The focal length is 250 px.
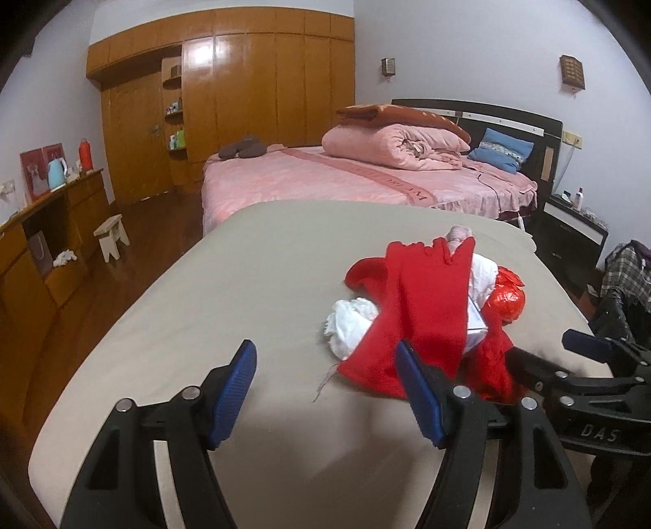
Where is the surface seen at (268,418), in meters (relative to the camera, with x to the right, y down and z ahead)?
(-0.036, 0.090, 0.138)

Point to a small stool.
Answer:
(111, 234)

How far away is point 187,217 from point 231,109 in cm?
148.9

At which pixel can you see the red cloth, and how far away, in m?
(419, 309), 0.153 m

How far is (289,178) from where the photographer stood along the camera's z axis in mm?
882

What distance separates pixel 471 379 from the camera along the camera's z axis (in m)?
0.138

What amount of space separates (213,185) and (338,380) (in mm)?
977

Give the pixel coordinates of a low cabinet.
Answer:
(53, 227)

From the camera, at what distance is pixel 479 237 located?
354mm

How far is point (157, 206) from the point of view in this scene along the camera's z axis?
2.398 metres

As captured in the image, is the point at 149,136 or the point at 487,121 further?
the point at 149,136

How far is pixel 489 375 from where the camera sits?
0.121m

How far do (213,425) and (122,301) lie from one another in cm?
146.1

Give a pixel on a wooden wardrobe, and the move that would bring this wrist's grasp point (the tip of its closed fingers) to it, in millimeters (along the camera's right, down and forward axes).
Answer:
(252,97), offset (-875, -2205, 2214)

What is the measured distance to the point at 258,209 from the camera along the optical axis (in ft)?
1.435

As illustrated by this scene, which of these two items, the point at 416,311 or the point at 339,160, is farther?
the point at 339,160

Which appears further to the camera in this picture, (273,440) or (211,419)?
(273,440)

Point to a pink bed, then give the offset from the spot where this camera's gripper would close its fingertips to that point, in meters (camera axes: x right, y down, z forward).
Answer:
[366, 179], offset (0.155, -0.407, 0.759)

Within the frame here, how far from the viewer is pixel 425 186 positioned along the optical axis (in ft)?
2.828

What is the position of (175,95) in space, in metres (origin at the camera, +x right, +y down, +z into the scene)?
(-1.829, -2.222, 2.025)

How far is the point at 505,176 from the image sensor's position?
3.882 feet

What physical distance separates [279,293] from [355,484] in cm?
18.3
